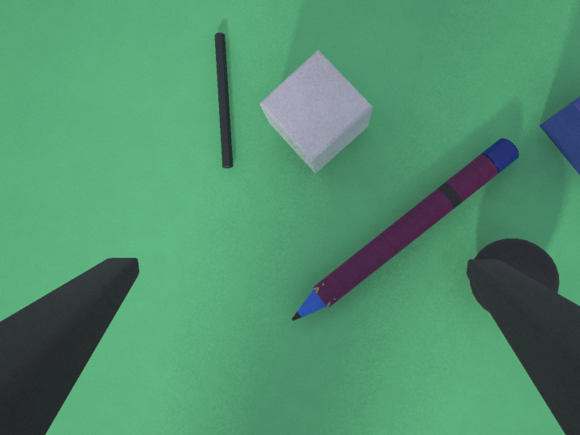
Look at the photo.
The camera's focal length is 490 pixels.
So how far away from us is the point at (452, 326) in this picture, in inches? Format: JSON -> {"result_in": 10.2}
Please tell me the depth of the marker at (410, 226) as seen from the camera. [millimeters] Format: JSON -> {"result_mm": 250}
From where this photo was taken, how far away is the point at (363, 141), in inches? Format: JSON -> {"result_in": 10.6}
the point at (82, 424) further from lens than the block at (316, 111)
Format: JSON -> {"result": true}
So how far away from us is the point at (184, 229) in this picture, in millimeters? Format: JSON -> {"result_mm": 276}
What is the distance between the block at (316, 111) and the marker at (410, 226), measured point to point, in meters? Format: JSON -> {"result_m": 0.076}
